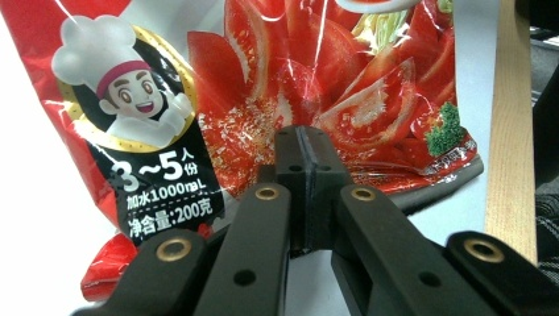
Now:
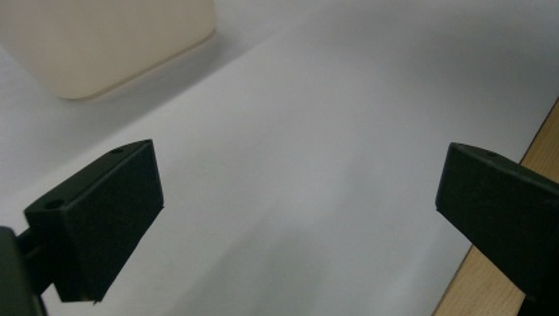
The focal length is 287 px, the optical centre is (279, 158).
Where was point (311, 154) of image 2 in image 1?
out of view
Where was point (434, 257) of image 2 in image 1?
out of view
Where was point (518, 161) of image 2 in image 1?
out of view
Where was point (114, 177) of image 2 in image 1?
on the gripper
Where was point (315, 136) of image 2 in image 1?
out of view
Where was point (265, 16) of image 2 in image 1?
out of view
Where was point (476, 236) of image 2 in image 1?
on the gripper
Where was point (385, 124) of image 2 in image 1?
out of view
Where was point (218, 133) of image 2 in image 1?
out of view
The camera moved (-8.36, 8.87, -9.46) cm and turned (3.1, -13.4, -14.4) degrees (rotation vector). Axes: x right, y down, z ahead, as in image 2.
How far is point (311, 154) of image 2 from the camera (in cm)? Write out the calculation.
Match in image 1: out of view, so can't triangulate
Depth by eye ≈ 16.8 cm
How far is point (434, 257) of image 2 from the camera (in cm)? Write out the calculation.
Match in image 1: out of view, so can't triangulate
Depth by eye ≈ 13.3 cm
